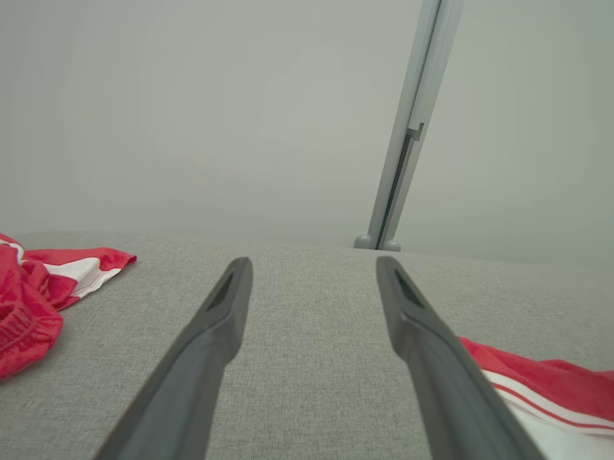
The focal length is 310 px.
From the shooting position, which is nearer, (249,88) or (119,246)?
(119,246)

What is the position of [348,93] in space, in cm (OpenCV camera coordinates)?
(8.0, -26.2, 60.8)

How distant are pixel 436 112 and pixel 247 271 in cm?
63.2

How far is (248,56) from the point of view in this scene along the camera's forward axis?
1.901 ft

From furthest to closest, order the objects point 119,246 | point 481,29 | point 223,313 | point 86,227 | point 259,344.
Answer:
point 86,227 → point 481,29 → point 119,246 → point 259,344 → point 223,313

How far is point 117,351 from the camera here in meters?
0.220

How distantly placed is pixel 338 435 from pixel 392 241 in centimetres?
60.0

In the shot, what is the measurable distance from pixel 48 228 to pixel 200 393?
2.842ft

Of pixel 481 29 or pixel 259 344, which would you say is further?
pixel 481 29

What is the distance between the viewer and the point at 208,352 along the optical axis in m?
0.070

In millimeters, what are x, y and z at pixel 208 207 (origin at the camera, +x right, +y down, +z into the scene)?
(-216, -49, 707)

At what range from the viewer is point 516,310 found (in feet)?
1.025

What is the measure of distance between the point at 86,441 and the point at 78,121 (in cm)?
64.6

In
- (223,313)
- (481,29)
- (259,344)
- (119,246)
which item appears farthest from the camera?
(481,29)

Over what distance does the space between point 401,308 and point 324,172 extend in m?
0.612

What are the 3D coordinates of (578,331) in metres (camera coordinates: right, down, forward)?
(0.273, 0.102, 0.290)

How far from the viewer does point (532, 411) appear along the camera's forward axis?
0.644ft

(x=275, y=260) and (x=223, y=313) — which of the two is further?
(x=275, y=260)

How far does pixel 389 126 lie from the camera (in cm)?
63.6

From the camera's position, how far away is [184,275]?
0.315m

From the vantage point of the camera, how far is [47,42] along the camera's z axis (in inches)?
22.06

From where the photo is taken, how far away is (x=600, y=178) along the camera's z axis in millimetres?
667

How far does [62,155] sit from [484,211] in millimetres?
913
